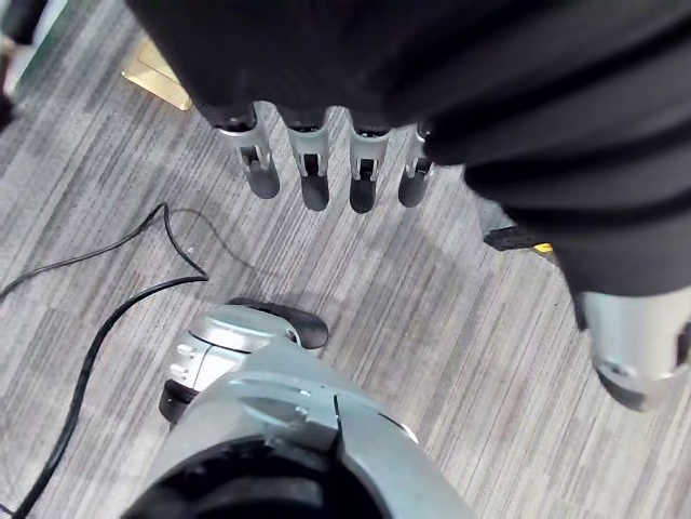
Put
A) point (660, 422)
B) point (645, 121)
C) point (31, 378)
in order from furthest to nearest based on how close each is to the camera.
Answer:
1. point (660, 422)
2. point (31, 378)
3. point (645, 121)

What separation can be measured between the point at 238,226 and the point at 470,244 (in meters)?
0.449

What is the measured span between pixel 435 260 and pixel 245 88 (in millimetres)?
607

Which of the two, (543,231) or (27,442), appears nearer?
(543,231)

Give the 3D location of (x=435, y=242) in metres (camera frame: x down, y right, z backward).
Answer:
(-0.071, 0.161, -0.660)

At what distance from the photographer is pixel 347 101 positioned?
0.259 feet

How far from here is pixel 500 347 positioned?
699mm

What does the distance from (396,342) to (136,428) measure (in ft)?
1.598

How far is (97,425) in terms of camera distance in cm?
57.6

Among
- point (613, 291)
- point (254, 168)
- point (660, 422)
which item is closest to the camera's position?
point (613, 291)

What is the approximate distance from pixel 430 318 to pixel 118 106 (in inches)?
26.77

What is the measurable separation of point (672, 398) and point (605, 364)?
3.292 feet

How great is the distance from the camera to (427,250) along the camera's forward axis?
0.659 metres

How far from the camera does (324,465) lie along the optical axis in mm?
117

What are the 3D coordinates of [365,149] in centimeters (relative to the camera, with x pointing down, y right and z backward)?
(-6.1, 0.6, -15.8)

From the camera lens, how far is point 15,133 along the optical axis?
55.5cm

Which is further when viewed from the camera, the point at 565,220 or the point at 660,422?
the point at 660,422

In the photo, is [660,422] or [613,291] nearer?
[613,291]

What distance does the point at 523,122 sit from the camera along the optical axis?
60 mm

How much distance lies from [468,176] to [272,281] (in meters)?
0.569

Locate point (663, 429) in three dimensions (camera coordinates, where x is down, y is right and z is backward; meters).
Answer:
(0.365, 0.751, -0.813)

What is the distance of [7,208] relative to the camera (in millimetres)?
549

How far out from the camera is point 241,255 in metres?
0.619
